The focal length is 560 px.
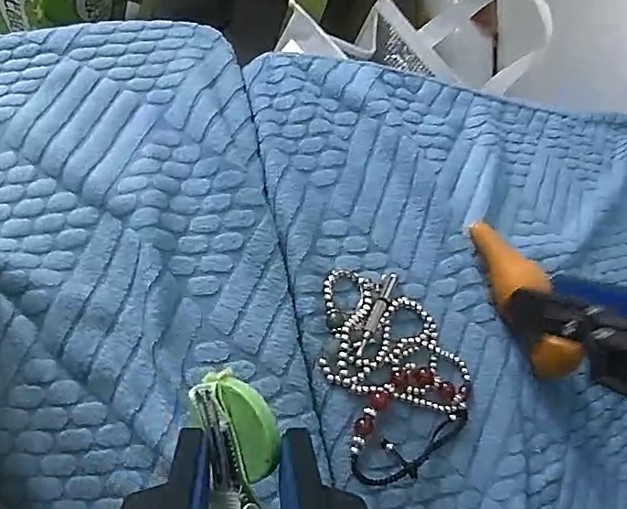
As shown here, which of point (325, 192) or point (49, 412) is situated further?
point (325, 192)

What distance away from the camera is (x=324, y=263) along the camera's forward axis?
24.0 centimetres

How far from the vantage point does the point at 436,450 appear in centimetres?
22.1

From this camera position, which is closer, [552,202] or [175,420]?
[175,420]

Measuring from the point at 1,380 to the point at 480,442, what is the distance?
199mm

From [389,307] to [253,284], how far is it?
0.194 ft

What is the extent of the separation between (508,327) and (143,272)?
0.173 metres

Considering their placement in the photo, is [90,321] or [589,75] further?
[589,75]

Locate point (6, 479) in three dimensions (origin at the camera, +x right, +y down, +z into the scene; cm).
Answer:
(-10.3, 7.6, 15.9)

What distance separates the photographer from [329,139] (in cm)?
27.2

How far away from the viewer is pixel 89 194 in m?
0.218

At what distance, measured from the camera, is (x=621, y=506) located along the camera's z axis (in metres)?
0.250

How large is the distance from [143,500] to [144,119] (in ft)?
0.643

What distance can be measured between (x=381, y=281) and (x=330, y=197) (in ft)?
0.148

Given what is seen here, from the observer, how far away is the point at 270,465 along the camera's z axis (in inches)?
4.60

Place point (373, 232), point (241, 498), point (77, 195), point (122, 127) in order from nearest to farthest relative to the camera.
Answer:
1. point (241, 498)
2. point (77, 195)
3. point (122, 127)
4. point (373, 232)

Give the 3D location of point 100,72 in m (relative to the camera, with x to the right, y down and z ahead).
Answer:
(-0.102, -0.092, 0.254)

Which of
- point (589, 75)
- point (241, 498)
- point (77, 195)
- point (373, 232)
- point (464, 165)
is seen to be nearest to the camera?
point (241, 498)

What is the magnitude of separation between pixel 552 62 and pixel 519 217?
0.414 m

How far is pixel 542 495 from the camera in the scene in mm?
232

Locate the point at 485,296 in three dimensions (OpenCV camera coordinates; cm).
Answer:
(8.5, 1.9, 26.8)

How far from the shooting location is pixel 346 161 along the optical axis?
0.895 ft

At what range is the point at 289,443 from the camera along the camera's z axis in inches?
4.36
